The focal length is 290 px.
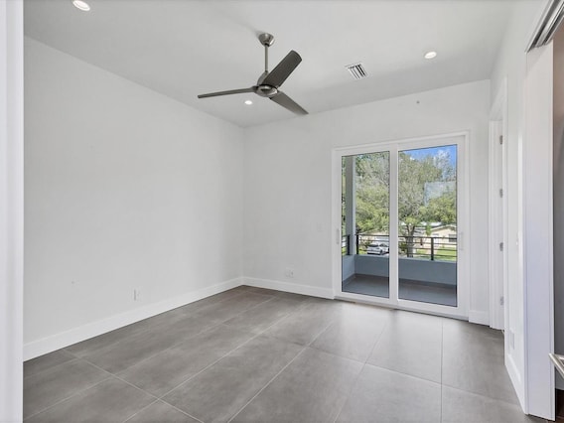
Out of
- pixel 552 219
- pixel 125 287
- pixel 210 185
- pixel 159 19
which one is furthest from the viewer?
pixel 210 185

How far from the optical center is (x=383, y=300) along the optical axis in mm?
4064

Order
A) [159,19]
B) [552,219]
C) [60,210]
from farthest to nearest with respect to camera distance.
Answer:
[60,210] → [159,19] → [552,219]

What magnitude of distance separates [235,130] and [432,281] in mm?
3976

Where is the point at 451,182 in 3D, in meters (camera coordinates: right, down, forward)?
(2.18, -0.38, 3.66)

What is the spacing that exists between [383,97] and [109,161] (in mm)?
3552

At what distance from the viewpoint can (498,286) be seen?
3.17 m

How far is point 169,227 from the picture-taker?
13.4 ft

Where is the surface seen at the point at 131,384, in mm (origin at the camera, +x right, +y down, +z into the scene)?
(-1173, 1356, 2329)

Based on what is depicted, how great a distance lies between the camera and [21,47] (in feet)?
1.23

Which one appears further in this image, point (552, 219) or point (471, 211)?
point (471, 211)

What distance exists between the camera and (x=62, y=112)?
9.82 feet

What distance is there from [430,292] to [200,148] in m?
3.93

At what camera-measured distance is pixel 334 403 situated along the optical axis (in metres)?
2.05

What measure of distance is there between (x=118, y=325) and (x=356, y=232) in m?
3.32

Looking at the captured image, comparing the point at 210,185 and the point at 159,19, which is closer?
the point at 159,19

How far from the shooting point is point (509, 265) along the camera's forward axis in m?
2.29

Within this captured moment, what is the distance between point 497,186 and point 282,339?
2925 mm

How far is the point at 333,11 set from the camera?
7.64 feet

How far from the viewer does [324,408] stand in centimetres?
200

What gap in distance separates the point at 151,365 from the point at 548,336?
9.87 ft

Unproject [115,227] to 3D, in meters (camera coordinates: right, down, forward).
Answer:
(-1.92, 0.19, 3.45)

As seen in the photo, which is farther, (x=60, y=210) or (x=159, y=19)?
(x=60, y=210)
